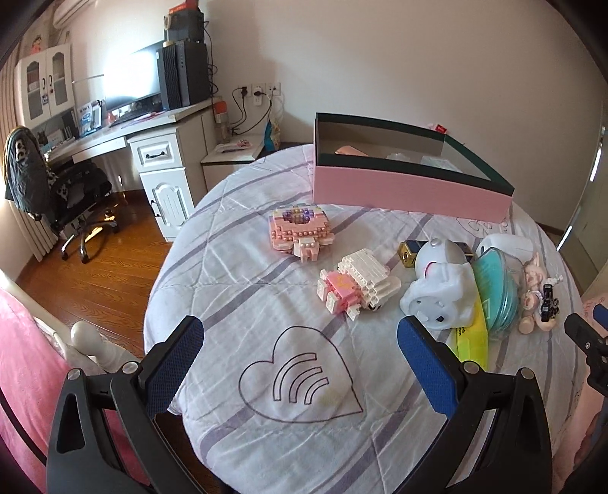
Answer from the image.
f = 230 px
Let me know the depth of the teal disc at column 496, row 292. Give it in centimetres. Just the number.

11.9

Can you tell how far the spot at column 328, row 447 is from the camera? Give it in centimetres. Just the number.

8.8

If I'm looking through this camera, how far away is the pink brick-built model at column 300, row 233? Give it in centimetres. Just the number.

18.1

Tell me the distance from the camera to the round table at column 227, row 258. Give it in centimetres. Just the number.

18.5

